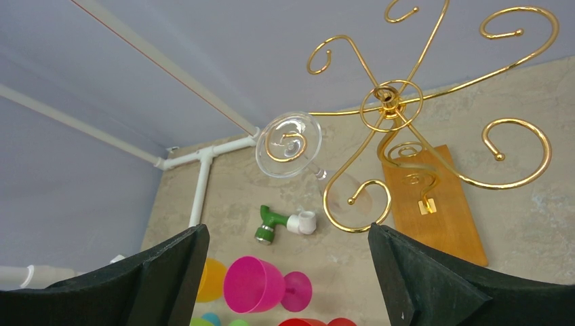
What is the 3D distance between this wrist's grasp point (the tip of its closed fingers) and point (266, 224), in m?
0.51

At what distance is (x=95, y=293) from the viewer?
63mm

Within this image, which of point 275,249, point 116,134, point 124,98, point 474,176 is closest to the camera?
point 474,176

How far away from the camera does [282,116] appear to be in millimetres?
293

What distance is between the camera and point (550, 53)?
50.8 cm

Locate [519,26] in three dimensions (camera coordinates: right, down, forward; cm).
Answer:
(36.7, -22.8, 47.0)

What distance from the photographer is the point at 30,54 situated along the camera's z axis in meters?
0.67

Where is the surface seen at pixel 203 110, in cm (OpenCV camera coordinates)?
(-24.1, -15.2, 78.9)

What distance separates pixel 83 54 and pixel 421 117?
748mm

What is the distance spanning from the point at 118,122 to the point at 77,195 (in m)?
0.24

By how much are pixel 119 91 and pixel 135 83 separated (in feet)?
0.23

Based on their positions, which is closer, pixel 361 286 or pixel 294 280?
pixel 361 286

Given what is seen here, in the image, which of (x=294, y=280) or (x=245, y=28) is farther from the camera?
(x=294, y=280)

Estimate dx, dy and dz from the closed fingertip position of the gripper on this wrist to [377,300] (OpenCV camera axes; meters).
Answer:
(0.146, 0.202, 0.353)

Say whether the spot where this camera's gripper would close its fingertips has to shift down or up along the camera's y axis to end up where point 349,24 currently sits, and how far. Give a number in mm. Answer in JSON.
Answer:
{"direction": "up", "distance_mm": 273}

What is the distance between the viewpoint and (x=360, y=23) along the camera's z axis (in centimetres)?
50.2

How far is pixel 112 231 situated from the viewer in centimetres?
83.6

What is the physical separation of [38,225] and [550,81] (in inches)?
43.86

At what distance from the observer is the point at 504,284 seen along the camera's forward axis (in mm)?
65

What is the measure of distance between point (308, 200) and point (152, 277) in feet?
1.87

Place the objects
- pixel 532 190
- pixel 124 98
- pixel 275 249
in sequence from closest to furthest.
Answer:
1. pixel 532 190
2. pixel 275 249
3. pixel 124 98

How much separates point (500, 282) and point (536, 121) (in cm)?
56.8

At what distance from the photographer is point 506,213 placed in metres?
0.46

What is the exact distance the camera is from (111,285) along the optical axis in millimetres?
71

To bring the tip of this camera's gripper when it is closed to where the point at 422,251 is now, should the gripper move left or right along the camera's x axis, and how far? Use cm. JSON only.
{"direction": "right", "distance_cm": 4.5}

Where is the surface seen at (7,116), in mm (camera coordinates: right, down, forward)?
(-660, -117, 672)

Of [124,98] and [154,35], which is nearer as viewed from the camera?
[154,35]
